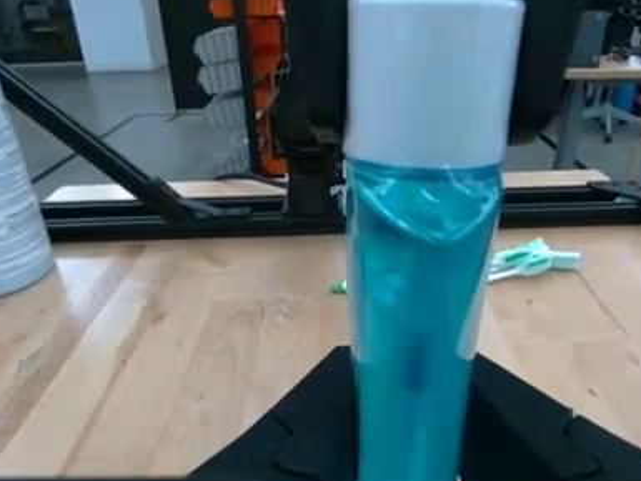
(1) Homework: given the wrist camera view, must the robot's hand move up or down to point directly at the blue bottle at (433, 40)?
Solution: up
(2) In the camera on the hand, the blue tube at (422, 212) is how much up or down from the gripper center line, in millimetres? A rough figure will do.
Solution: up: 39
